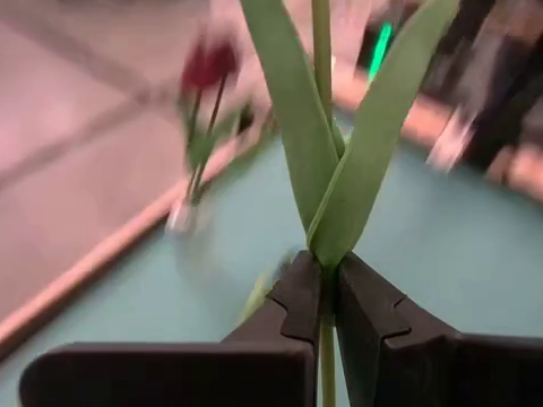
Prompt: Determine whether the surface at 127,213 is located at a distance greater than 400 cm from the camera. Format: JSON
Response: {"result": false}

